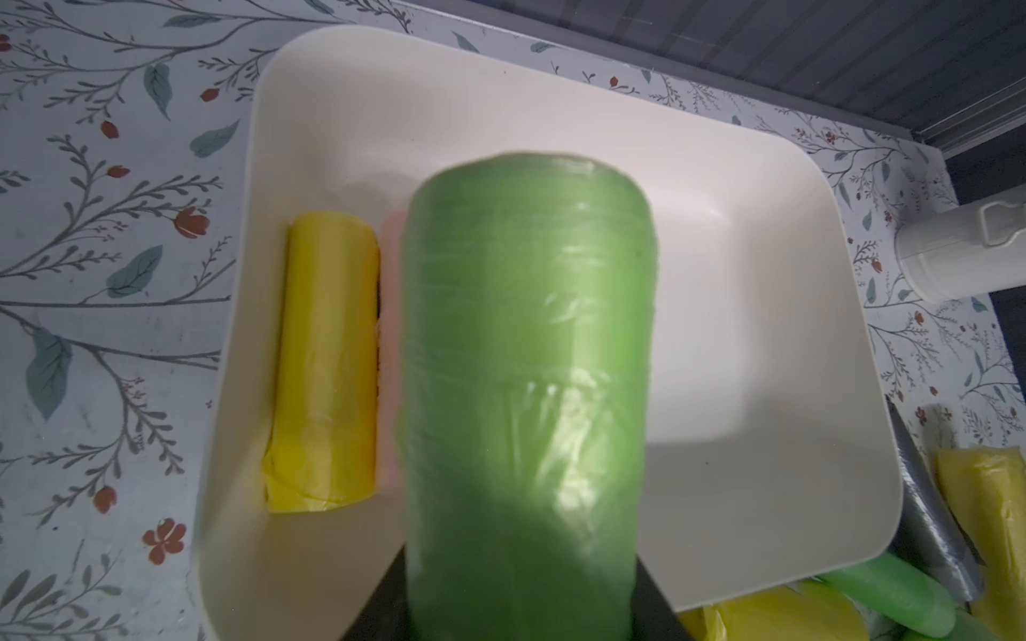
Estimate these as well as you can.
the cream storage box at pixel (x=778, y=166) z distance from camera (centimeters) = 26.8
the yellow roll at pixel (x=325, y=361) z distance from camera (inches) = 6.4
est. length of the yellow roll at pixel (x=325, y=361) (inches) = 5.0
